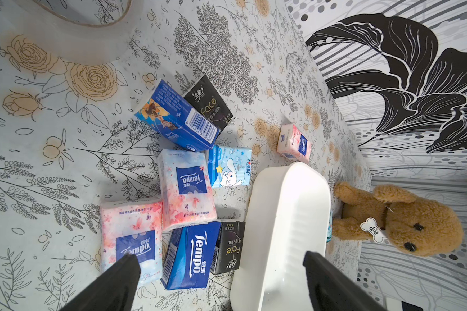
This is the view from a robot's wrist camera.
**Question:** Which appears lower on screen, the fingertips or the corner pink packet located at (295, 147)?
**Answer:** In the photo, the fingertips appear lower than the corner pink packet located at (295, 147).

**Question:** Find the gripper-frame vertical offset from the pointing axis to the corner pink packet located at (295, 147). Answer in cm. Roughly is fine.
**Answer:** The TCP, moving up or down in the gripper's frame to center on the corner pink packet located at (295, 147), needs to go 4cm down.

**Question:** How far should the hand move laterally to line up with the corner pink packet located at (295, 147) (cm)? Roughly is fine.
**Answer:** Roughly 14cm to the right.

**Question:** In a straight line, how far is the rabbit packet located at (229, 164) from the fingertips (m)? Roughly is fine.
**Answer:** It's 0.14m.

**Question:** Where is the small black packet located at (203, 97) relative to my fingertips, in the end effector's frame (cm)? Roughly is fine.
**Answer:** The gripper should go 2cm to the left, 5cm up and 16cm forward.

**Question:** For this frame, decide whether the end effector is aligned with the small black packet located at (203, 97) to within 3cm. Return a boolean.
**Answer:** false

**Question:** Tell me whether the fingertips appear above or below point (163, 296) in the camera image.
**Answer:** In the camera image, the fingertips are above point (163, 296).

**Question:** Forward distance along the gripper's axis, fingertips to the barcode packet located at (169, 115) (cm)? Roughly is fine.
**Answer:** Roughly 10cm ahead of the tips.

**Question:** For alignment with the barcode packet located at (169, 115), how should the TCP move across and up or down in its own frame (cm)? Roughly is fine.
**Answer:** Aligning the claw with the barcode packet located at (169, 115) in gripper coordinates takes 4cm to the left and 5cm up.

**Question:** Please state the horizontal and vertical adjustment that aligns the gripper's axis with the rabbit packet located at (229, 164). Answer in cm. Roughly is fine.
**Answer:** Aligning the claw with the rabbit packet located at (229, 164) in the gripper's frame takes 2cm to the right and 2cm down.

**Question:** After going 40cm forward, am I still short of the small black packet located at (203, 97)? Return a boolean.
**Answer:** false

